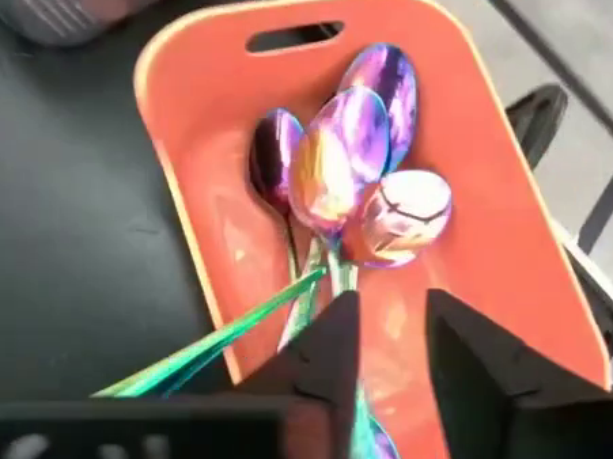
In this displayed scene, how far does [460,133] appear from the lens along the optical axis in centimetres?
20.5

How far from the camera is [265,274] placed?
22.6 centimetres

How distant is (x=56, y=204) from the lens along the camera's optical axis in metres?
0.211

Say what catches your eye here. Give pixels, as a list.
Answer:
- orange bin [181,166]

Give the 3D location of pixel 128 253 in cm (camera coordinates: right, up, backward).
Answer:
(-8.2, -1.1, -21.3)

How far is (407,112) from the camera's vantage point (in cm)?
21.0

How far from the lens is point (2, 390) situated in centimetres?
18.9

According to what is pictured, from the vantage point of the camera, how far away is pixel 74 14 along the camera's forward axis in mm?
207

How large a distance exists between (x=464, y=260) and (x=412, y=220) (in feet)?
0.189

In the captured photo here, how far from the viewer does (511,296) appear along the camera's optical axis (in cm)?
20.9

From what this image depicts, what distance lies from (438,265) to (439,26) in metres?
0.124

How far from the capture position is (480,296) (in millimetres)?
226

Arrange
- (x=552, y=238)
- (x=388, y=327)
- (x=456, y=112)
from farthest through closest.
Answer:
1. (x=388, y=327)
2. (x=456, y=112)
3. (x=552, y=238)

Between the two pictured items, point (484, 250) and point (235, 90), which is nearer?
point (235, 90)

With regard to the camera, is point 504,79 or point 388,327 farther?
point 504,79

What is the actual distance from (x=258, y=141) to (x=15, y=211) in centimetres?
11.1

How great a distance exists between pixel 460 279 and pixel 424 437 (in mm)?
84

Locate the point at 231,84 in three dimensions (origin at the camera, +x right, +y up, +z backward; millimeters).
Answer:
(-30, 59, -185)
